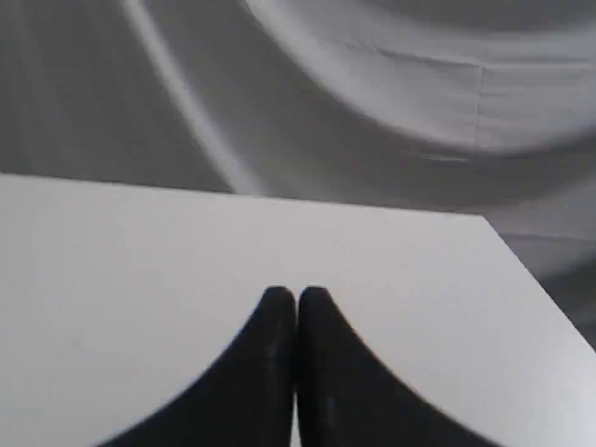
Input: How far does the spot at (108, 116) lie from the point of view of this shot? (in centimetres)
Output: Roughly 134.5cm.
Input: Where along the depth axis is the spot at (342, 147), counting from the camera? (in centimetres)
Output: 142.1cm, roughly.
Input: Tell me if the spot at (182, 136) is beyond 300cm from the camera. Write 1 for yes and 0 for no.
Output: 0
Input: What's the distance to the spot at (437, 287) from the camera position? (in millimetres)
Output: Close to 575mm.
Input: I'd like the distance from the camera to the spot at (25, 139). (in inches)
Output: The camera is 53.9in from the spot at (25, 139).
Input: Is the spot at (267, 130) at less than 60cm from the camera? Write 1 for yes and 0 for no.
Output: 0
